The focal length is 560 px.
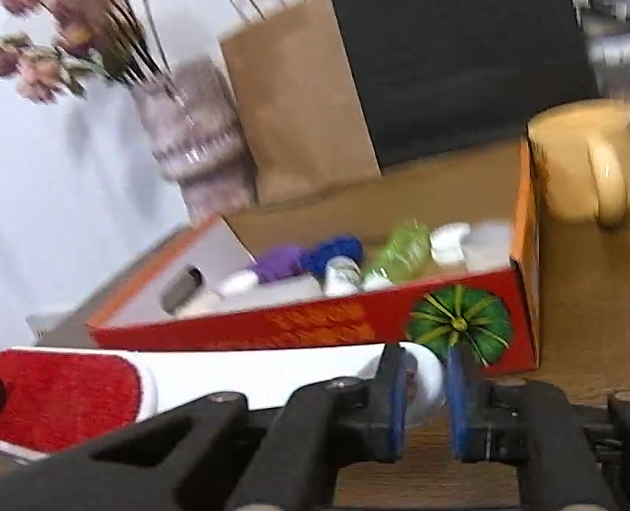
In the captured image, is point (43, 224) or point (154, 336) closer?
point (154, 336)

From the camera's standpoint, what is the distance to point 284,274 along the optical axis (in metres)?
0.532

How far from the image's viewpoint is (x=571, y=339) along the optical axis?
30.4cm

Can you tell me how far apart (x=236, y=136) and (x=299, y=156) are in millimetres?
110

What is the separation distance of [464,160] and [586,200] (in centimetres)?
11.5

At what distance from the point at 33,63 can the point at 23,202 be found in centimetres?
60.3

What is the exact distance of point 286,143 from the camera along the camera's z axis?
72.9 cm

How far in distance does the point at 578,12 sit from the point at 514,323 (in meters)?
0.365

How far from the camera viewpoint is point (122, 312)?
450mm

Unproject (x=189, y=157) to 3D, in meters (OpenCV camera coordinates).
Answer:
(-0.174, -0.131, 0.743)

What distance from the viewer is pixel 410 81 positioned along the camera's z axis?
1.883 ft

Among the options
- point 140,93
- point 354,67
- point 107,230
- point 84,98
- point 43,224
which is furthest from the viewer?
point 43,224

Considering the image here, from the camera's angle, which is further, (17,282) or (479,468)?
(17,282)

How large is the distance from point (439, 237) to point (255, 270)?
0.613 feet

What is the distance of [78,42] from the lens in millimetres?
627

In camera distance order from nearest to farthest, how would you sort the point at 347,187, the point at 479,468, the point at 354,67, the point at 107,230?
the point at 479,468
the point at 347,187
the point at 354,67
the point at 107,230

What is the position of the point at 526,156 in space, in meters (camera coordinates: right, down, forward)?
(0.165, -0.078, 0.411)

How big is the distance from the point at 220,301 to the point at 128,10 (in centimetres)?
42.0

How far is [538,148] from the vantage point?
0.433 meters

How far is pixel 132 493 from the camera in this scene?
0.064m

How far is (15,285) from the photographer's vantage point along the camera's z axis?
54.45 inches

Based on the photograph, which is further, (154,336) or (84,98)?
(84,98)

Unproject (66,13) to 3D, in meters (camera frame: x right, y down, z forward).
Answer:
(-0.326, -0.291, 0.604)
